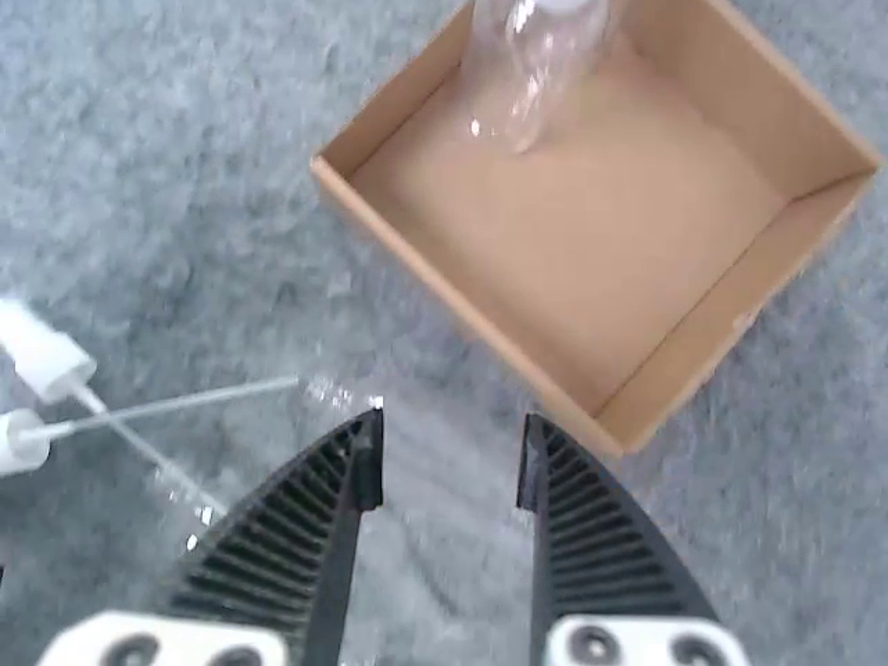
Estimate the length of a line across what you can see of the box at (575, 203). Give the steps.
Physical size ≈ 16.4 cm
Opposite edges: (460, 318), (754, 27)
Size in pixels = √((754 − 460)² + (318 − 27)²) = 414 px
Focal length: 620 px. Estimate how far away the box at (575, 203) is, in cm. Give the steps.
Depth = focal length × physical size / size in pixels = 620 × 16.4 / 414 = 24.6 cm
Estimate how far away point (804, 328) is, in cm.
29.6
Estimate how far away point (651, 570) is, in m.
0.084
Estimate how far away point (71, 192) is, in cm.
26.5
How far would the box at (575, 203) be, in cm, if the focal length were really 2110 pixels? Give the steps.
Depth = focal length × physical size / size in pixels = 2110 × 16.4 / 414 = 83.6 cm
